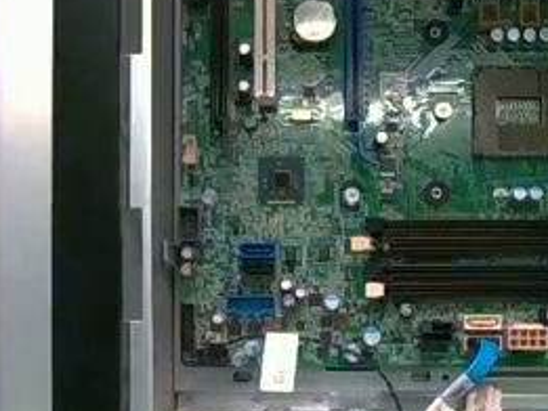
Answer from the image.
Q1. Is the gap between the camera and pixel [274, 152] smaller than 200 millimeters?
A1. No

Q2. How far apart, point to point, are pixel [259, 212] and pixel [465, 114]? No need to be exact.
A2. 106 millimeters

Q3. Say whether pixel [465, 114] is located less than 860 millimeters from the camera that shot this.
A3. Yes

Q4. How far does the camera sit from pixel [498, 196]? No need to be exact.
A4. 382 millimeters

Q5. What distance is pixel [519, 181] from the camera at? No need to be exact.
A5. 382 millimeters

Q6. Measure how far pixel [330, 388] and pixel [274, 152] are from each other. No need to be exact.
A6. 114 millimeters

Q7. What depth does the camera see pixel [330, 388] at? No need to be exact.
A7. 384 millimeters

